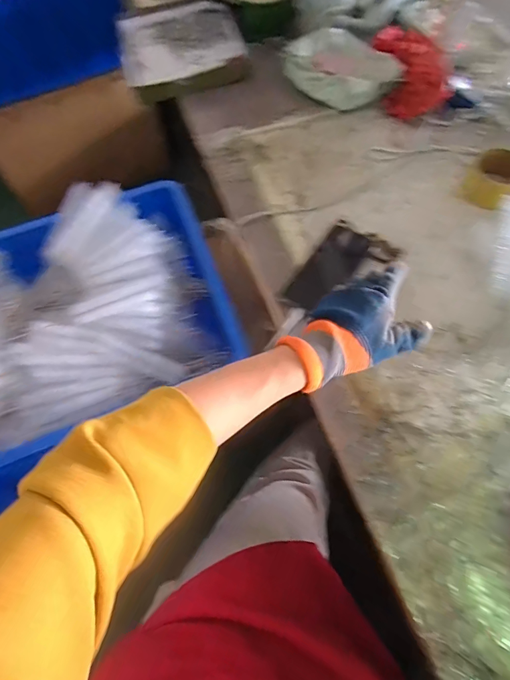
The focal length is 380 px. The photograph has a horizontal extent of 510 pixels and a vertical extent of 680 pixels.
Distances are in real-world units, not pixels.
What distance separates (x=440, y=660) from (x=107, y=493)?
0.342m

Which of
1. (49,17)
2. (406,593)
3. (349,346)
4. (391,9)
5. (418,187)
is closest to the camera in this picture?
(349,346)

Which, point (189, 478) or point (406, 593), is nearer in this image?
point (189, 478)

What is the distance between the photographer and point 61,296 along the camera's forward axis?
585 mm

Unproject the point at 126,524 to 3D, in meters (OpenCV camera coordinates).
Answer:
(-0.083, 0.119, 0.247)

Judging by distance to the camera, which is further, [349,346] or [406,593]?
[406,593]

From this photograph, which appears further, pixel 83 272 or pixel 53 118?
pixel 53 118

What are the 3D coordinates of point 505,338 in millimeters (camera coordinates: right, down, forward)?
(301, -1, 458)

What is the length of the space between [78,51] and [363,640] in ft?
5.190

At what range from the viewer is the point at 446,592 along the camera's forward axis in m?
0.362

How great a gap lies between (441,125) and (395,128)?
2.82 inches

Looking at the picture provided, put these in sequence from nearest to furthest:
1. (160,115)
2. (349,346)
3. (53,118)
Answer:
1. (349,346)
2. (53,118)
3. (160,115)

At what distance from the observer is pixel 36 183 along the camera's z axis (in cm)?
151.9

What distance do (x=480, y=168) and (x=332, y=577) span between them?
2.075ft

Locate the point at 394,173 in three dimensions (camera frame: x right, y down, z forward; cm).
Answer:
(22.2, -26.6, 60.7)

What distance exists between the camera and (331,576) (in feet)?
1.817

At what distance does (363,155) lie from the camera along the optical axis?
632 millimetres

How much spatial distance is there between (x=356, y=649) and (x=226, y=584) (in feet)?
0.577

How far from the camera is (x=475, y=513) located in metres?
0.383

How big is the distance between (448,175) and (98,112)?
50.33 inches

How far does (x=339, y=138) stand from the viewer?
653mm

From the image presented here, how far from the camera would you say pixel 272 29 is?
2.561 ft

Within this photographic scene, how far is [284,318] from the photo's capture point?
1.685 feet
